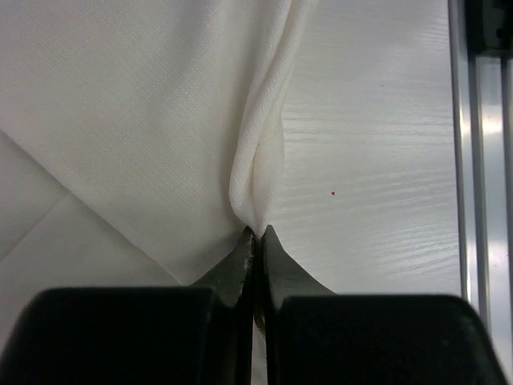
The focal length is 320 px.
How far forward along the gripper's axis does the cloth at (141, 136) sit relative to the gripper's fingertips, in cm? Number only. 3.0
How far laterally do the gripper fingers have to travel to be aligned with the cloth at (141, 136), in cm? Number only. Count right as positive. -5.3
